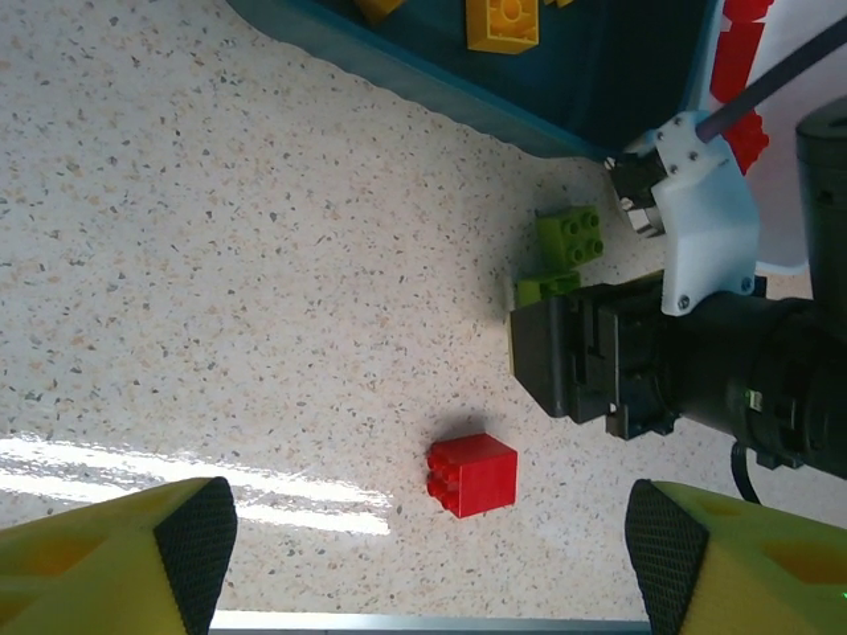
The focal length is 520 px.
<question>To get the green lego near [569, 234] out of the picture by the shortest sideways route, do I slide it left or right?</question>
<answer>right</answer>
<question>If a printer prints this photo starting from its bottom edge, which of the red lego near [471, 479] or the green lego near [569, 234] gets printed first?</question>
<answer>the red lego</answer>
